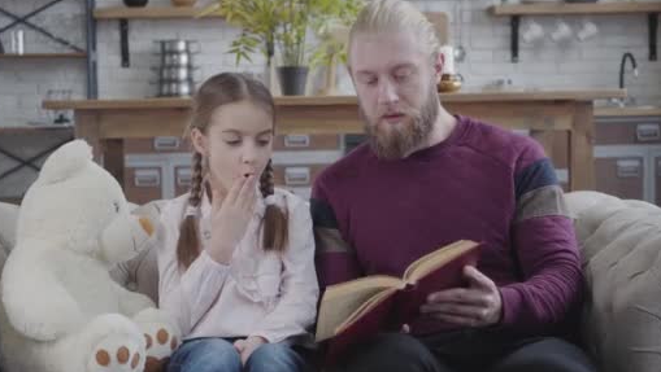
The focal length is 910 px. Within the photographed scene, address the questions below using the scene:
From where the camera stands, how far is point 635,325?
142cm

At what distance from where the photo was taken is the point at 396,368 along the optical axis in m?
1.39

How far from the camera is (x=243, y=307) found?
168 cm

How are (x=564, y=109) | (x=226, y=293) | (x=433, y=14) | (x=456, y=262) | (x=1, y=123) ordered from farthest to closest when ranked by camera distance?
(x=1, y=123), (x=433, y=14), (x=564, y=109), (x=226, y=293), (x=456, y=262)

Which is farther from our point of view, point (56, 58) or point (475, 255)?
point (56, 58)

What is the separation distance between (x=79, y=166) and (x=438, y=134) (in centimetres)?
68

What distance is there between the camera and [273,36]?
3.19 meters

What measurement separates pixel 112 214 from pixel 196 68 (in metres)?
4.57

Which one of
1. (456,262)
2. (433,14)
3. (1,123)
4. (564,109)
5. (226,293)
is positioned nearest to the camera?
(456,262)

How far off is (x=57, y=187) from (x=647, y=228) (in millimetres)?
1049

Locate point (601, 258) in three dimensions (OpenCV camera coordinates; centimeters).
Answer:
(49, 13, 166)

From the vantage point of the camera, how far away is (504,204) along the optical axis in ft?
5.57

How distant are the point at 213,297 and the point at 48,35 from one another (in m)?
4.97

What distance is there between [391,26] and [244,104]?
311mm

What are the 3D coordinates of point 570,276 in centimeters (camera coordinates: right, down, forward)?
(43, 16, 162)

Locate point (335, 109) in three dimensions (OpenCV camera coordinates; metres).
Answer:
(0.02, -0.26, 3.06)

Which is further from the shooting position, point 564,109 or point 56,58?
point 56,58

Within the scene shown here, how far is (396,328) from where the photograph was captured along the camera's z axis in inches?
60.5

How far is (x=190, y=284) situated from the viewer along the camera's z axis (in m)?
1.63

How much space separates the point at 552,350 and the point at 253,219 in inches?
24.3

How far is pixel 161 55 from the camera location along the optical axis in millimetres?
6036

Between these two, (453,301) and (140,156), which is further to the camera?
(140,156)

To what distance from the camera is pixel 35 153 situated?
244 inches
